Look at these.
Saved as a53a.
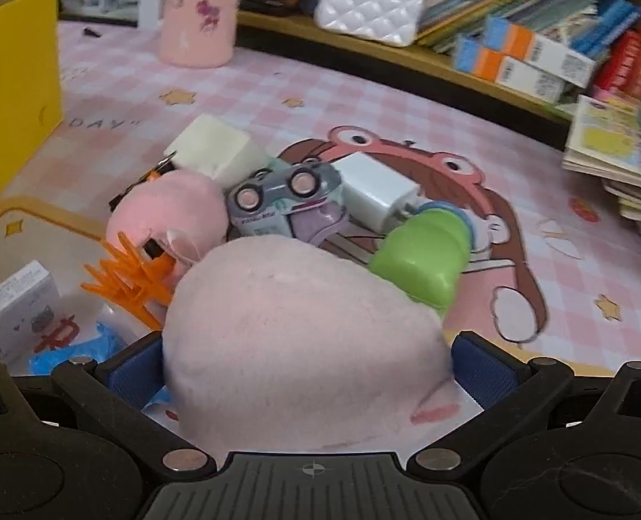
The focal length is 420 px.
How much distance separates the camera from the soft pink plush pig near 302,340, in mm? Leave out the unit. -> 111
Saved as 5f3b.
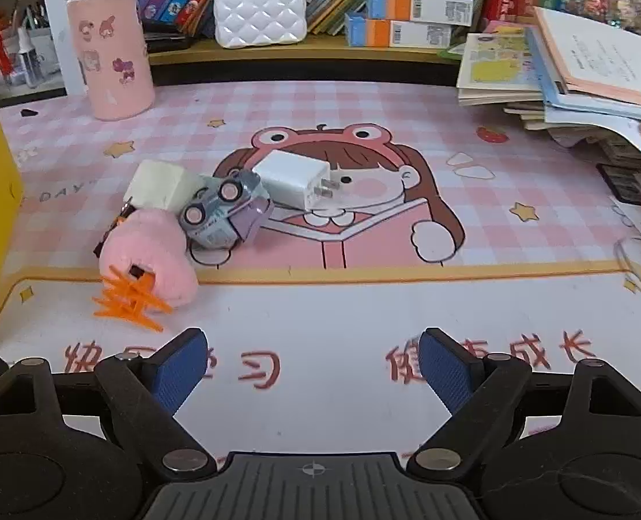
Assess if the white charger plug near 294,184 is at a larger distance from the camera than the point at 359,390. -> yes
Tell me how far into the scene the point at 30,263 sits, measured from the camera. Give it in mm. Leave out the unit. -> 290
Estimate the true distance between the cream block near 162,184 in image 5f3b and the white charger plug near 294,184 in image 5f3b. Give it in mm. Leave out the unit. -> 99
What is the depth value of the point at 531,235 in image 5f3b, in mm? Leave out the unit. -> 314
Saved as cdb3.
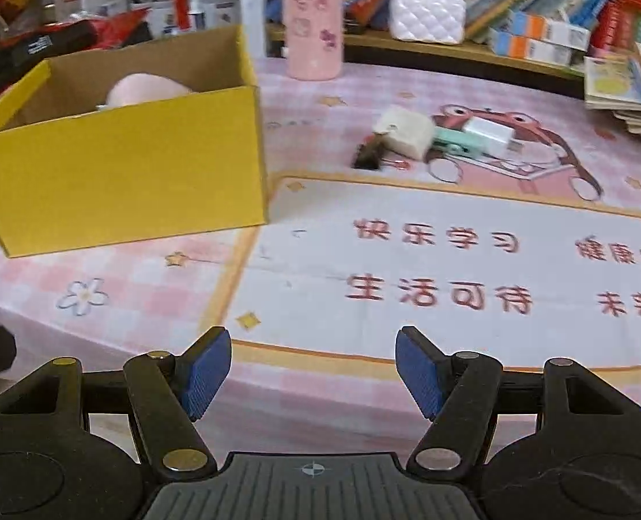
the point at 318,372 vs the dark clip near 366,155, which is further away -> dark clip near 366,155
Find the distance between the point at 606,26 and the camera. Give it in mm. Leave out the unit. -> 573
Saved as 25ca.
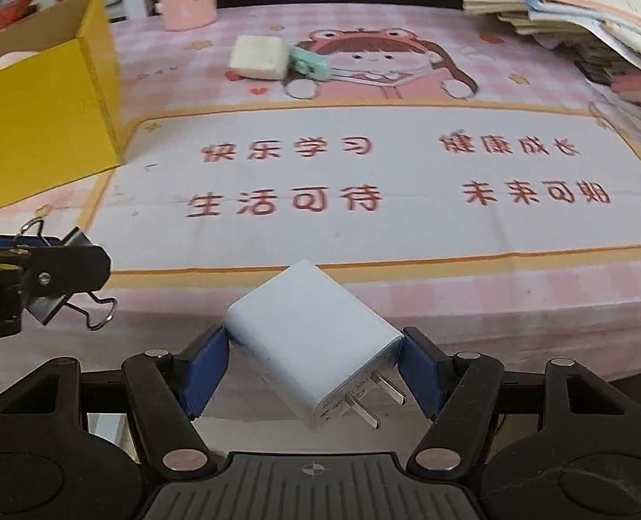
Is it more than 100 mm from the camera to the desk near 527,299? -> yes
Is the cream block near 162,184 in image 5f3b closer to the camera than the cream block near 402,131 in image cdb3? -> yes
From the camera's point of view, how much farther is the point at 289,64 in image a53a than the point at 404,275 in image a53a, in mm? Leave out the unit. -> 263
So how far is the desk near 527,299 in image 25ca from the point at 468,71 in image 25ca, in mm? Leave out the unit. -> 316
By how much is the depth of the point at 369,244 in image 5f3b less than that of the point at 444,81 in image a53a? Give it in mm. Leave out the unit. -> 185
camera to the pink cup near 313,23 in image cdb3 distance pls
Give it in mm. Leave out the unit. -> 533
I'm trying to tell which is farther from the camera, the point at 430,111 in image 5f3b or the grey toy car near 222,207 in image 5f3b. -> point at 430,111 in image 5f3b
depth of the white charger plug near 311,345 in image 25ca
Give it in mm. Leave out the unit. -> 127
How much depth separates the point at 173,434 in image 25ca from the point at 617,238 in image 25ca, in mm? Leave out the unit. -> 203
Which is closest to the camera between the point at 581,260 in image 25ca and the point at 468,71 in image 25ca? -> point at 581,260 in image 25ca
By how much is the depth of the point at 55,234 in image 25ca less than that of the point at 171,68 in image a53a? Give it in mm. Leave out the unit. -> 132
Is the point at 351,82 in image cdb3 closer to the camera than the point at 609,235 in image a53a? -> no
